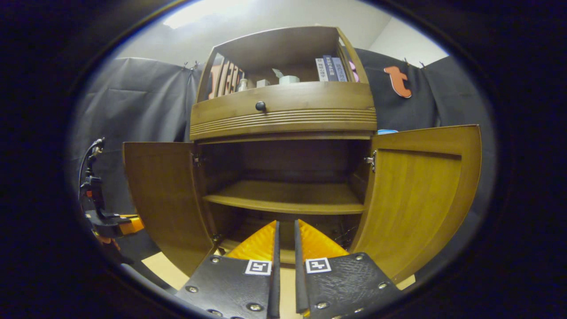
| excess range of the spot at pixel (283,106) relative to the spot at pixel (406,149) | 14 cm. |
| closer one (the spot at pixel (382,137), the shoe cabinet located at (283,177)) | The spot at pixel (382,137). |
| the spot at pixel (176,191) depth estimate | 33 cm. |
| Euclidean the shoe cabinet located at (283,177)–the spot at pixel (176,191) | 48 cm. |
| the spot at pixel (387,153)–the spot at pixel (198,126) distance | 50 cm. |
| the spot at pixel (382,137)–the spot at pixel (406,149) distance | 8 cm. |
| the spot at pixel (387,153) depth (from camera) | 22 cm. |
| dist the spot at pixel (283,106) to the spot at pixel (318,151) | 38 cm. |
